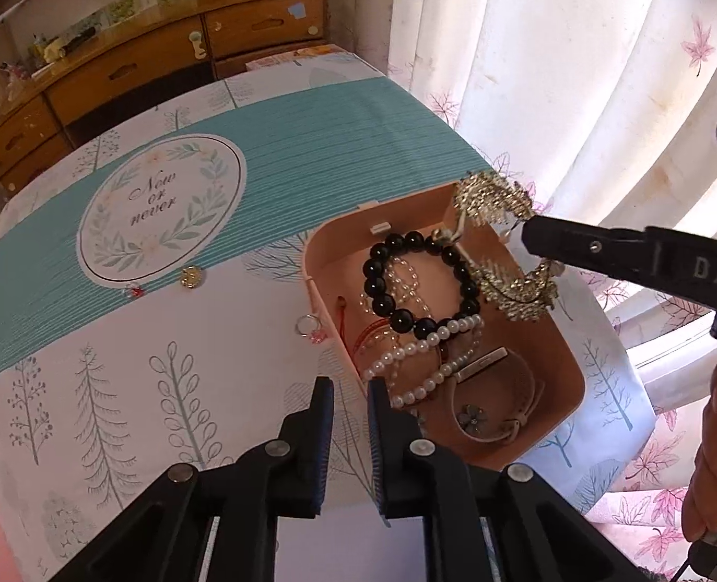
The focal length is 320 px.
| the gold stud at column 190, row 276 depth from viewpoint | 223 mm |
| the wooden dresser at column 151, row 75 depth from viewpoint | 589 mm |
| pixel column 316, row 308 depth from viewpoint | 206 mm |
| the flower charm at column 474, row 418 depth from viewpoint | 179 mm |
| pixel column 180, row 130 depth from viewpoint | 318 mm |
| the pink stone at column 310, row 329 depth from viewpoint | 215 mm |
